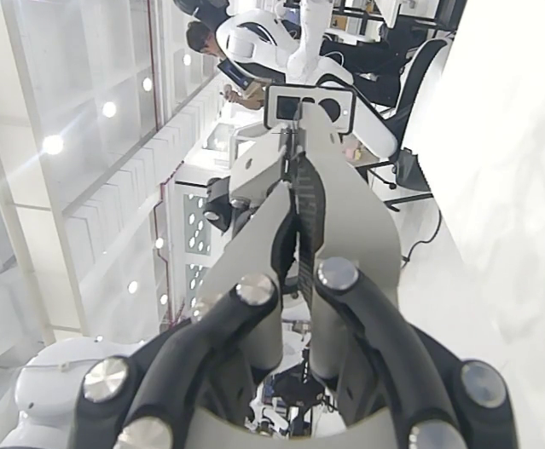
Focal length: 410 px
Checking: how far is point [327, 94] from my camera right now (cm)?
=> 27.4 cm.
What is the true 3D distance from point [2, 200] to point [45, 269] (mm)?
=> About 967 mm apart.
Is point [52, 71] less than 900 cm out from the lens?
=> yes
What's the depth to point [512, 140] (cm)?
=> 29.9 cm.
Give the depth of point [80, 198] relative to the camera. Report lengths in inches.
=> 201.3 in.
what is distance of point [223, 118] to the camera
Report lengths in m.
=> Estimated at 6.148 m.
